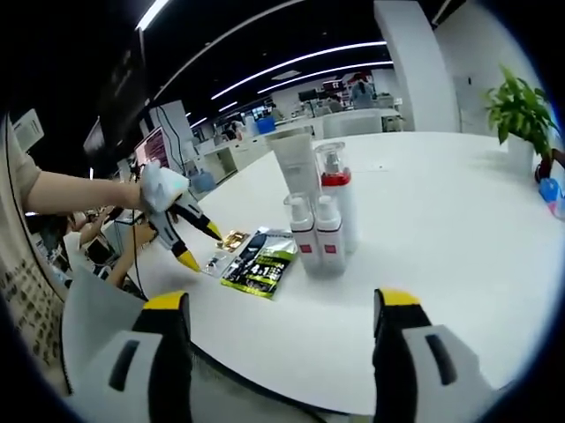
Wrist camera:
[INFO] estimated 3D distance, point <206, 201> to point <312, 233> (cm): 62
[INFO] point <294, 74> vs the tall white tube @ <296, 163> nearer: tall white tube @ <296, 163>
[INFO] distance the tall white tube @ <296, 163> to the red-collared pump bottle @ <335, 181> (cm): 6
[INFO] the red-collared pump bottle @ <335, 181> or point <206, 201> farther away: point <206, 201>
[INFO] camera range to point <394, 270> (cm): 22
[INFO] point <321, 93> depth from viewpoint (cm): 405
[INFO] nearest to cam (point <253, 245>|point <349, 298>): point <349, 298>
